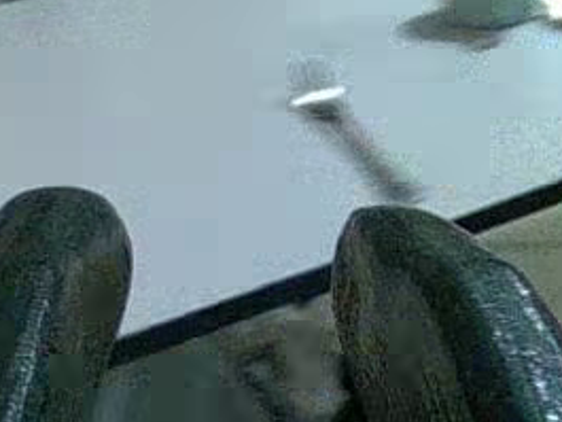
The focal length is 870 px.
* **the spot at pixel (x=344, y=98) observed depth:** 54.3 cm.
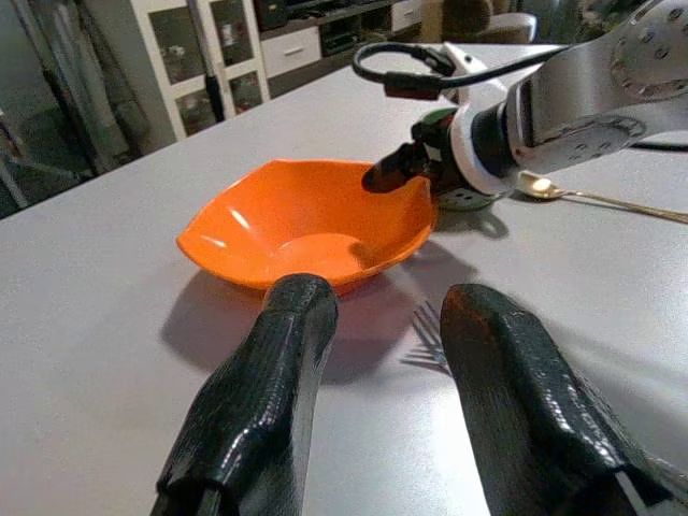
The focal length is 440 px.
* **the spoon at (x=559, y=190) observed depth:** 41.3 cm.
